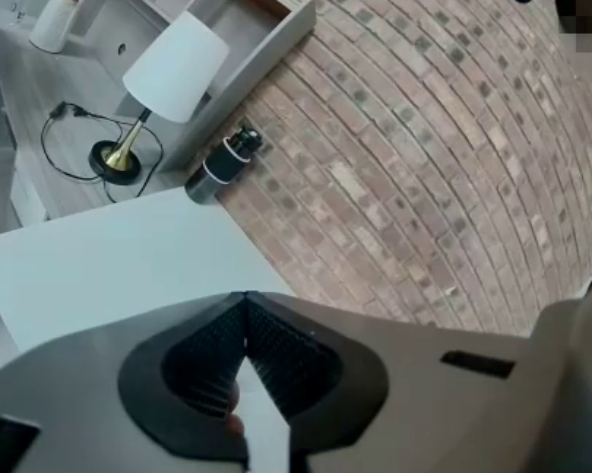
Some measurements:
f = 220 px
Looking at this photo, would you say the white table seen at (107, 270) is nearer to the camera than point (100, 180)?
yes
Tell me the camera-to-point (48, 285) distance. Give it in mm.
189mm
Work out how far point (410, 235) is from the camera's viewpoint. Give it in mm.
630mm
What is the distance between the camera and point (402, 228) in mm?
625mm
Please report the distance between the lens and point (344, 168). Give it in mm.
588mm
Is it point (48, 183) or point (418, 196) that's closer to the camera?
point (48, 183)
